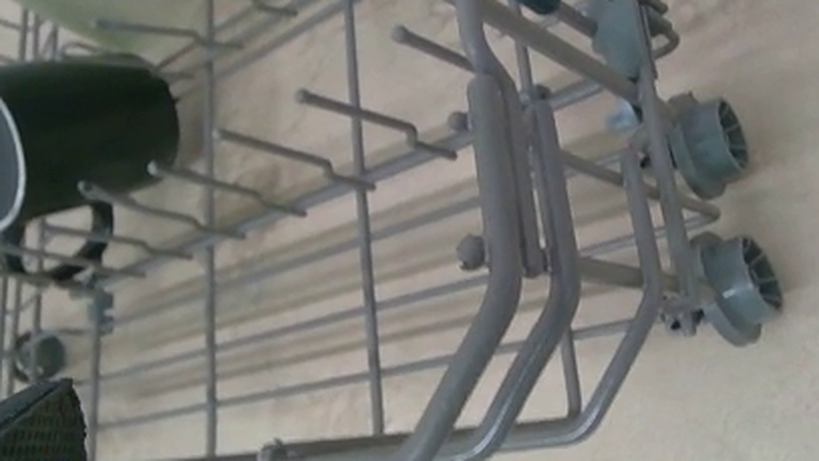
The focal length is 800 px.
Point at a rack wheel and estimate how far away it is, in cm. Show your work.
Position in the image: (737, 268)
Edge pixels: (734, 238), (749, 342)
Apparent span = √((749 - 734)² + (342 - 238)²) = 105 px
Actual span ≈ 3.2 cm
Depth = focal length × actual span / apparent span = 800 × 3.2 / 105 = 24.4 cm
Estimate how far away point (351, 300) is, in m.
0.38
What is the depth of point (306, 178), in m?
0.41
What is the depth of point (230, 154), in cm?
46.1
